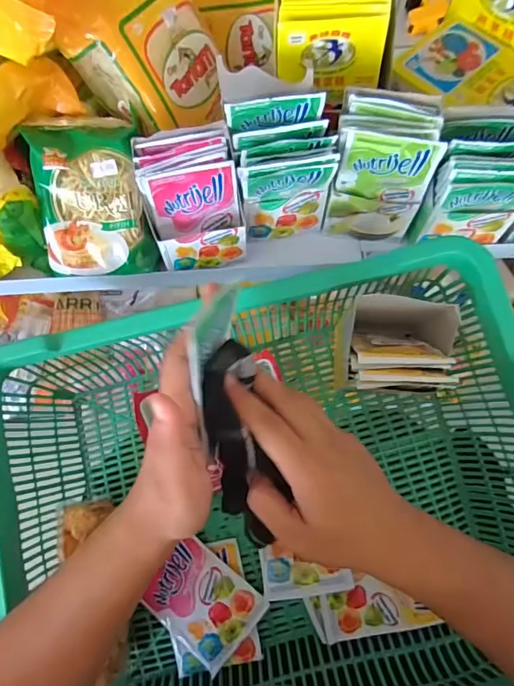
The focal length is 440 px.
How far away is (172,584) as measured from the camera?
403 mm

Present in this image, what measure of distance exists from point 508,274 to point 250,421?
830 millimetres

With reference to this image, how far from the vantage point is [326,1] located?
40.3cm

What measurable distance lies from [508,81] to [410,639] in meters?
0.533

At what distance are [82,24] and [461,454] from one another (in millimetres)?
499

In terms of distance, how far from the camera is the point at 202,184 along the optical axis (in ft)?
1.255

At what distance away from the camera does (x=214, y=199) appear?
39.7 cm

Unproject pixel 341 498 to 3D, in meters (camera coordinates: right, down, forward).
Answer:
(0.052, 0.096, 0.271)

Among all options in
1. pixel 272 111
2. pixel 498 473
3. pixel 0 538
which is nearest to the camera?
pixel 0 538

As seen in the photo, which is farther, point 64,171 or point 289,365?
point 289,365

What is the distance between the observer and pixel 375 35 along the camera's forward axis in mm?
408

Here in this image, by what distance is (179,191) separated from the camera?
38.5 centimetres

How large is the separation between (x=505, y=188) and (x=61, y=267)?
1.322 ft

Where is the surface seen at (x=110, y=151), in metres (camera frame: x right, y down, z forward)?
(-0.126, -0.165, 0.381)

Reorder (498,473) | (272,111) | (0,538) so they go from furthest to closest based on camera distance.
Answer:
(498,473) > (272,111) > (0,538)

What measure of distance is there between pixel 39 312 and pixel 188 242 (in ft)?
1.743

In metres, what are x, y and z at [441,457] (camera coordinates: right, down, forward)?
(0.189, 0.117, 0.453)

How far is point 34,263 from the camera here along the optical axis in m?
0.440

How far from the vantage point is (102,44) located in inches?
13.82

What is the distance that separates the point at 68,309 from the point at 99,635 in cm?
62.7

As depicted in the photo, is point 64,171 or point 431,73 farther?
point 431,73

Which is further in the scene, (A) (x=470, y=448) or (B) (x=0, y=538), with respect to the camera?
(A) (x=470, y=448)

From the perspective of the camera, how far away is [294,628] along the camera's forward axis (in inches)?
16.08
